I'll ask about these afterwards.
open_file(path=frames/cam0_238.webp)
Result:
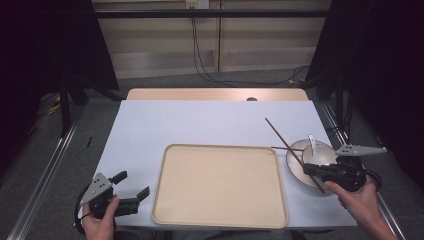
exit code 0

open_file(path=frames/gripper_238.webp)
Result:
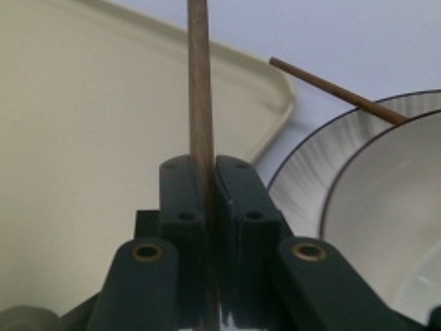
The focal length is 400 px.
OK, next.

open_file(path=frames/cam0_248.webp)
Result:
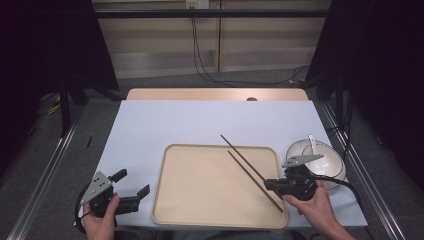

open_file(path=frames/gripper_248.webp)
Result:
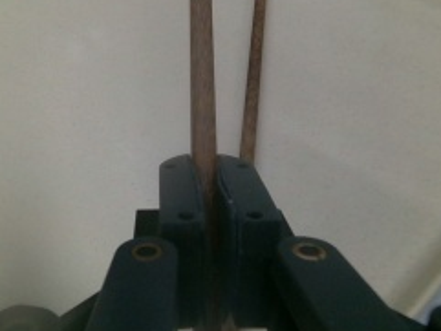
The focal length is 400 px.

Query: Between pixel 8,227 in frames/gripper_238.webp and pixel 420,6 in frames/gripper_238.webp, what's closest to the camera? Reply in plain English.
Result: Pixel 8,227 in frames/gripper_238.webp is closer.
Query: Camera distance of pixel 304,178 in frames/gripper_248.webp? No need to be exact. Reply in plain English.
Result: Somewhere near 165 millimetres.
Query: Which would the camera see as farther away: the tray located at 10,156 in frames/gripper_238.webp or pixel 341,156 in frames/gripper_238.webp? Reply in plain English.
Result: The tray located at 10,156 in frames/gripper_238.webp.
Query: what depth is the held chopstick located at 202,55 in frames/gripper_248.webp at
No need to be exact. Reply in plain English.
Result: The camera is 120 millimetres from the held chopstick located at 202,55 in frames/gripper_248.webp.
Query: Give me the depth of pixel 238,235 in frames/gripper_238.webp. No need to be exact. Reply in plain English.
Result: Maybe 77 millimetres.
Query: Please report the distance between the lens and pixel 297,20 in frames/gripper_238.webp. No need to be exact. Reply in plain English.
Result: The camera is 300 millimetres from pixel 297,20 in frames/gripper_238.webp.
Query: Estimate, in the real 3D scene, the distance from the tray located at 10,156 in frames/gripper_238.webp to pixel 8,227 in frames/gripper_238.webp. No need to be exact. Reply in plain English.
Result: Around 57 millimetres, point to point.
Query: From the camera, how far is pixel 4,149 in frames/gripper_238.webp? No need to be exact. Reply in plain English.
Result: Approximately 266 millimetres.
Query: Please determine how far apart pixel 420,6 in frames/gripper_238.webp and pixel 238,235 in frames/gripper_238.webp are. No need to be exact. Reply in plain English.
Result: About 280 millimetres.
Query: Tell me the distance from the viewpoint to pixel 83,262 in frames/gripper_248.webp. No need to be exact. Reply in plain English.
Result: Approximately 160 millimetres.
